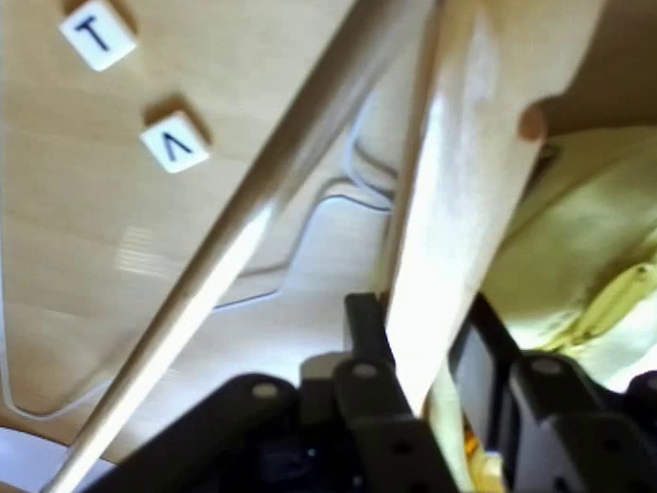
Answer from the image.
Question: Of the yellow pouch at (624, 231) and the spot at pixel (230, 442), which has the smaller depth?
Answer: the spot at pixel (230, 442)

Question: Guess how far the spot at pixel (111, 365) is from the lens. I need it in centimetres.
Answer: Somewhere near 35.0 centimetres.

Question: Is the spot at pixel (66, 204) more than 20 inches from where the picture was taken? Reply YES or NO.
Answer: NO

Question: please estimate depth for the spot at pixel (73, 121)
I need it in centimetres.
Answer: It's 25.2 centimetres away.

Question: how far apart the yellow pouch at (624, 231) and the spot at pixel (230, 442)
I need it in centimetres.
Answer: That's roughly 13.8 centimetres.

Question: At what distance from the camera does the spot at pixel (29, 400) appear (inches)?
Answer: About 15.3 inches.

